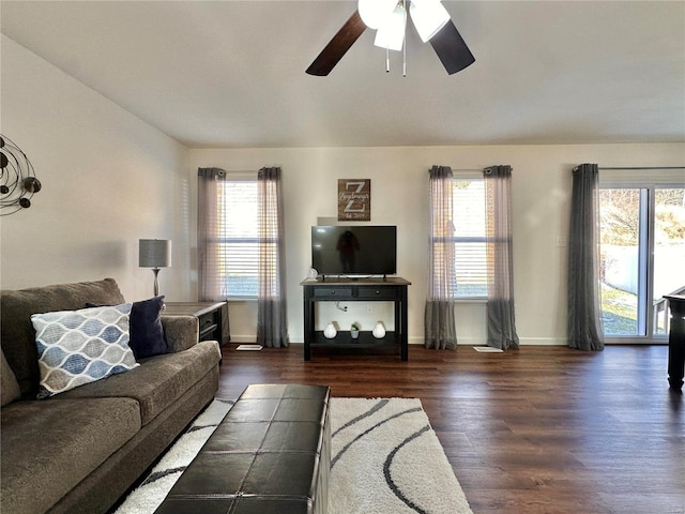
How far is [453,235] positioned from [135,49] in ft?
11.6

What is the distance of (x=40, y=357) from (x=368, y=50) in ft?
8.52

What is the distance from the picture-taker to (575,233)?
4.10m

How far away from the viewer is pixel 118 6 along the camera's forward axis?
1799 mm

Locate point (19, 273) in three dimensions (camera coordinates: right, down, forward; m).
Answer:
(-2.07, 0.11, 2.12)

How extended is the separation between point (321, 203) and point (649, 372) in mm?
3950

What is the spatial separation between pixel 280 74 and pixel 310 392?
2.21 metres

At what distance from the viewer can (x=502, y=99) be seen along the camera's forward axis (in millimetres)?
2879

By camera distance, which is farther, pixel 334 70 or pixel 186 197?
pixel 186 197

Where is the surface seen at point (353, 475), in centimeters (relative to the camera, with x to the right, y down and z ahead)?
(6, 114, 172)

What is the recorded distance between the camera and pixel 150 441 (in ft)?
5.74

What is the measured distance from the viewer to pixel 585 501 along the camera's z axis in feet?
5.26

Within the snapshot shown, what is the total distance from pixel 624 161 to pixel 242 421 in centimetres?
519

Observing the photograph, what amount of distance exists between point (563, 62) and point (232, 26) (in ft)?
7.28

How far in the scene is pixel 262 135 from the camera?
3801mm

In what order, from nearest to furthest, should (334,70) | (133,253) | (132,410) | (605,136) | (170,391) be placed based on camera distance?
(132,410)
(170,391)
(334,70)
(133,253)
(605,136)

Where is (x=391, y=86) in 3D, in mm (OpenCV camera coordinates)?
(389, -1364, 2645)

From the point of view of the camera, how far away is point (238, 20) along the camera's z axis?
6.19 feet

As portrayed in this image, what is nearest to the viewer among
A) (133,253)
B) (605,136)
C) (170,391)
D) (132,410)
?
(132,410)

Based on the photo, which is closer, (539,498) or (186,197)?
(539,498)

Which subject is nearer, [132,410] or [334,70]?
[132,410]

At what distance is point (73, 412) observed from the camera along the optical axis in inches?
57.6

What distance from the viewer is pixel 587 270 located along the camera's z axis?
4039mm
